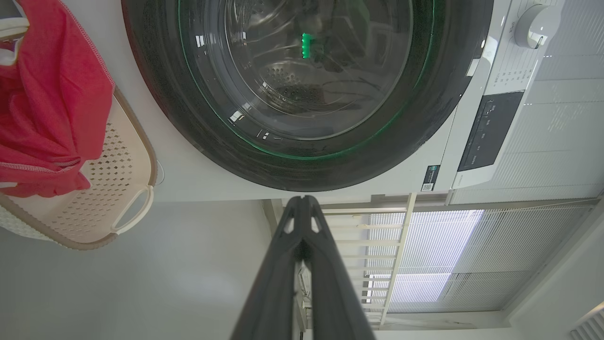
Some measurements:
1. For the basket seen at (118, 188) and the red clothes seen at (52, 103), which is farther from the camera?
the basket
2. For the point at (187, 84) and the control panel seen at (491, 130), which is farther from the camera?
the control panel seen at (491, 130)
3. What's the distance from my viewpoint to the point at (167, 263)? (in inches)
approx. 27.4 inches
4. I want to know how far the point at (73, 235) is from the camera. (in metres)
approx. 0.333 metres
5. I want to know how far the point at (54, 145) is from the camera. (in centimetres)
approx. 28.4 centimetres
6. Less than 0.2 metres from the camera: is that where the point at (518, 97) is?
no
